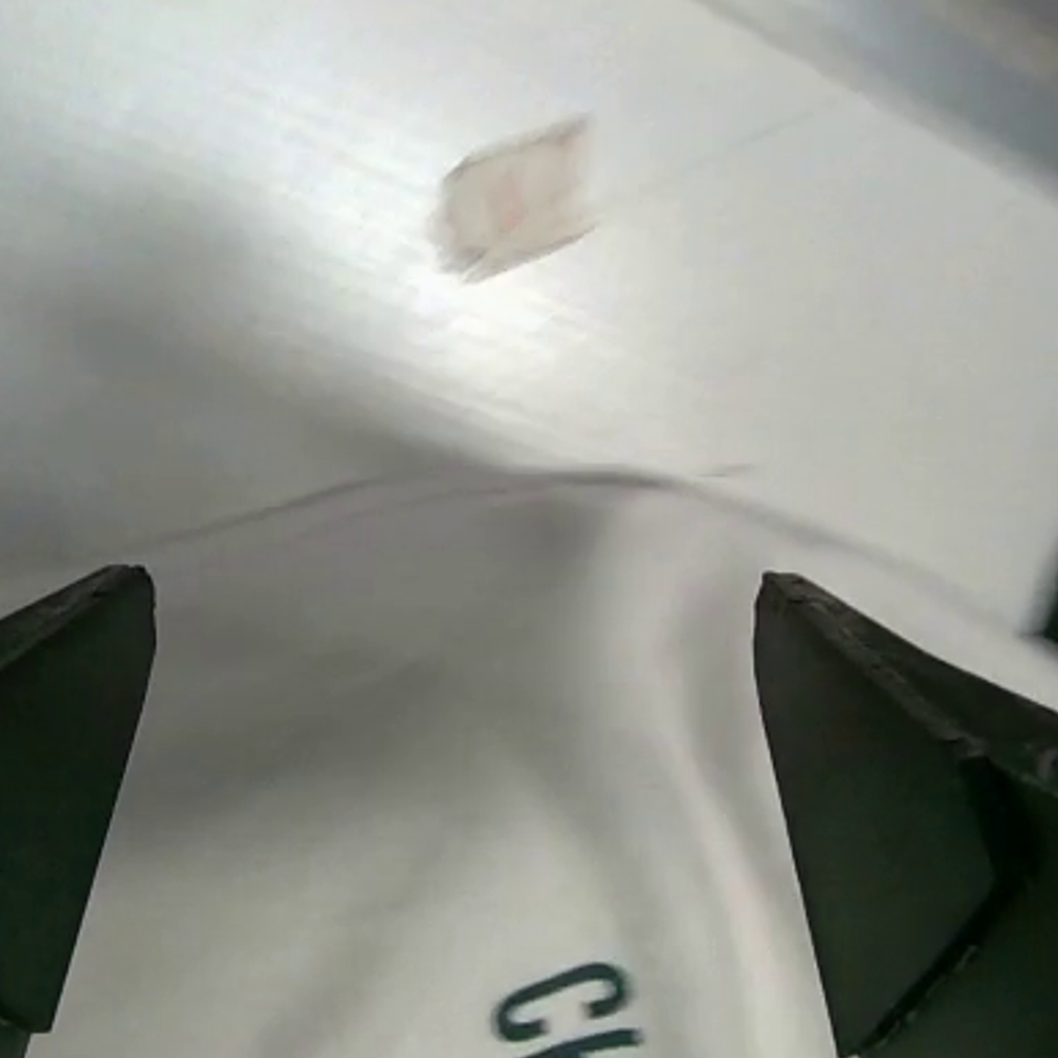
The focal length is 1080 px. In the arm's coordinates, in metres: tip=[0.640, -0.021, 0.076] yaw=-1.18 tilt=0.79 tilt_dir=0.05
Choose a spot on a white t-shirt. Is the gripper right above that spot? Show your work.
White t-shirt: at (448, 859)
Where the gripper would land: (371, 526)
Gap right in the image ≈ 0.016 m
Gap up in the image ≈ -0.069 m
Image right, in the arm's axes = (cos(yaw), sin(yaw)) = (cos(-1.18), sin(-1.18)) = (0.381, -0.925)
Image up, in the arm's axes = (-sin(yaw), cos(yaw)) = (0.925, 0.381)
Move = gap right · image right + gap up · image up = 0.016 · (0.381, -0.925) + (-0.069) · (0.925, 0.381) = (-0.058, -0.041) m
Target = tip + move = (0.640, -0.021) + (-0.058, -0.041) = (0.582, -0.062) m
Distance to move = √((-0.058)² + (-0.041)²) = 0.071 m
Lined up (within 0.02 m)? 0.071 ≥ 0.02, so no
